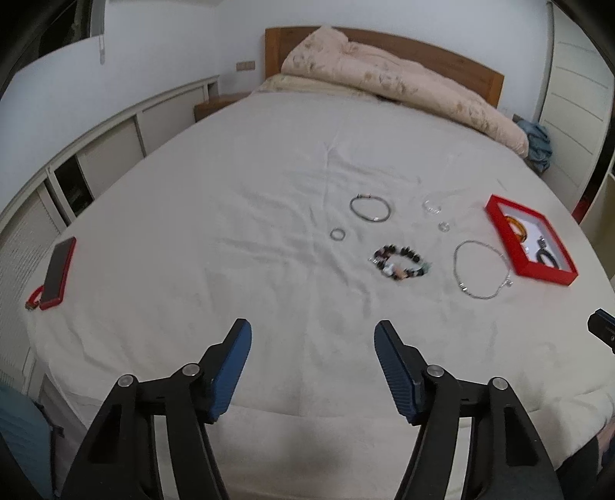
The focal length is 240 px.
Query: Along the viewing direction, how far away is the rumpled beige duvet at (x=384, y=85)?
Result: Around 40.0 in
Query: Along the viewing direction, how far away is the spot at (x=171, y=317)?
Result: Around 9.2 in
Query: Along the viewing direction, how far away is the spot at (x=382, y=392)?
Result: Around 7.7 in
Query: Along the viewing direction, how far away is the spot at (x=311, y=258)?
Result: Around 11.9 in
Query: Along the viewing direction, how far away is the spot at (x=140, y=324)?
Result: Around 8.7 in
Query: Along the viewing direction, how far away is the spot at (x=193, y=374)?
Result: Around 2.7 in
